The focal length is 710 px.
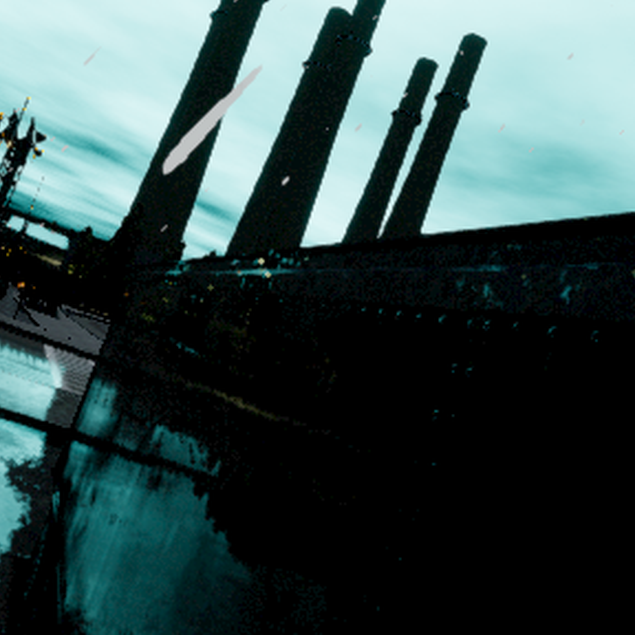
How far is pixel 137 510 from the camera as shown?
408cm

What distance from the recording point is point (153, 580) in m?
3.32

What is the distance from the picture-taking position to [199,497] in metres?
3.17

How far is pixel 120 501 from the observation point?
4587mm

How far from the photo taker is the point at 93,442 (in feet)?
21.5

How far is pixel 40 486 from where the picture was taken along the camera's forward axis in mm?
11827

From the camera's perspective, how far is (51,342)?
1345 inches

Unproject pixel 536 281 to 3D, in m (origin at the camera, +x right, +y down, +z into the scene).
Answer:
(0.47, -0.08, 1.63)

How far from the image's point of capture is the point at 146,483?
13.5ft

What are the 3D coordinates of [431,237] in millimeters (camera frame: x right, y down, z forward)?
(317, -236, 2136)

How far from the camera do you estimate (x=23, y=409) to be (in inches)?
599
